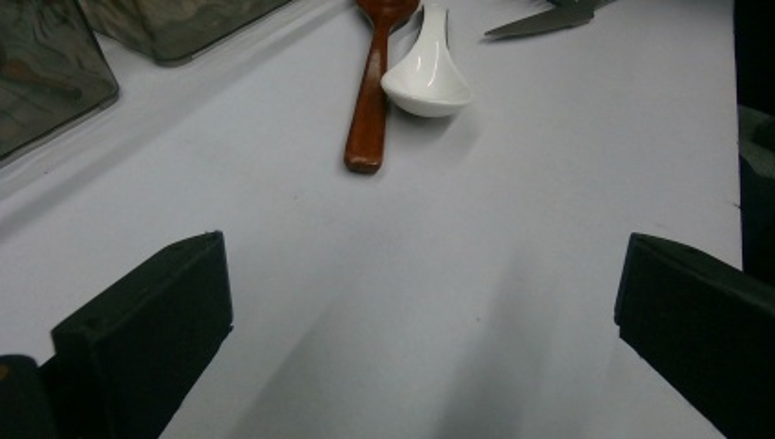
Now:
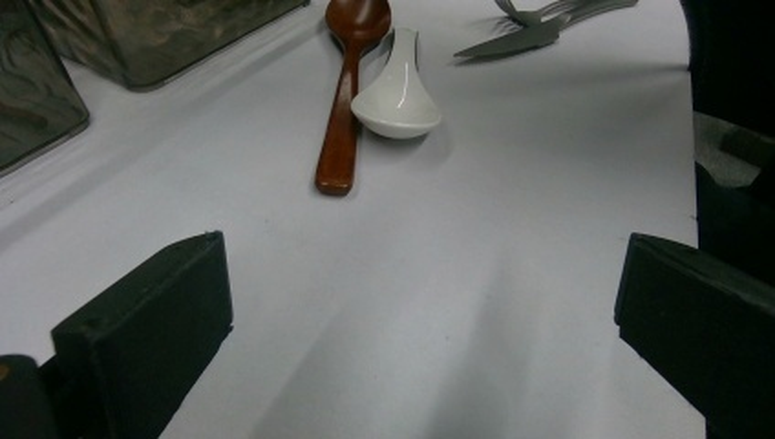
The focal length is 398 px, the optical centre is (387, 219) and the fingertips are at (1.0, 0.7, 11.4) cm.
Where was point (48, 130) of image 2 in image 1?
[80, 103]
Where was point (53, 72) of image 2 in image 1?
[85, 44]
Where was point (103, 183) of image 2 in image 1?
[133, 156]
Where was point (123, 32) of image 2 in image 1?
[153, 6]
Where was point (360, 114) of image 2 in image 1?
[390, 90]
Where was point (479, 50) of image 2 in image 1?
[512, 28]
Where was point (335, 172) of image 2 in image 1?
[364, 150]
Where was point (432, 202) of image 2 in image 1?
[462, 182]
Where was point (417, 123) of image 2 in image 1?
[448, 101]
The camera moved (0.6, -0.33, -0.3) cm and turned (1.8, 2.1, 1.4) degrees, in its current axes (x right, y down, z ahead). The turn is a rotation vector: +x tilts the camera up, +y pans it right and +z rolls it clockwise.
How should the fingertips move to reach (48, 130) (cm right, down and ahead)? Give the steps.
In image 1: (80, 103)
Lens distortion: small
Corrected for the turn = (80, 103) rotated by (-1.8, -2.1, -1.4) degrees = (56, 121)
Shift in y = 121 - 130 = -9 px, too small to triangulate
Estimated depth: about 16.3 cm
Right of the camera: about -14.1 cm
Down from the camera: about -3.7 cm
From the fingertips = (right, down, depth) - fingertips = (-14.1, -3.7, 16.3) - (1.0, 0.7, 11.4) = (-15.1, -4.4, 4.9) cm
Between the fingers? no
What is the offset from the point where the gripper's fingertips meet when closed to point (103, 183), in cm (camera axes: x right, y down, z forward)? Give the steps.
In image 1: (133, 156)
Lens distortion: small
Corrected for the turn = (133, 156) rotated by (-1.8, -2.1, -1.4) degrees = (112, 174)
Shift in x = 112 - 103 = 9 px, too small to triangulate
Estimated depth: about 15.9 cm
Right of the camera: about -11.5 cm
Down from the camera: about -1.5 cm
From the fingertips = (right, down, depth) - fingertips = (-11.5, -1.5, 15.9) - (1.0, 0.7, 11.4) = (-12.5, -2.2, 4.5) cm
Between the fingers? no
